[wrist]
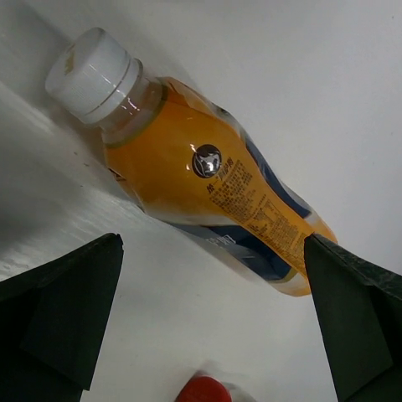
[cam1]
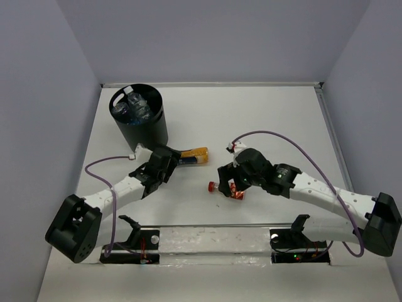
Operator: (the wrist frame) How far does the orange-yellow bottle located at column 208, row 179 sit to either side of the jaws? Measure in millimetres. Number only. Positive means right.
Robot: -1
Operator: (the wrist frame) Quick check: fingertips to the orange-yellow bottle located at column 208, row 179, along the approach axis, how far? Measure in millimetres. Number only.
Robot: 7
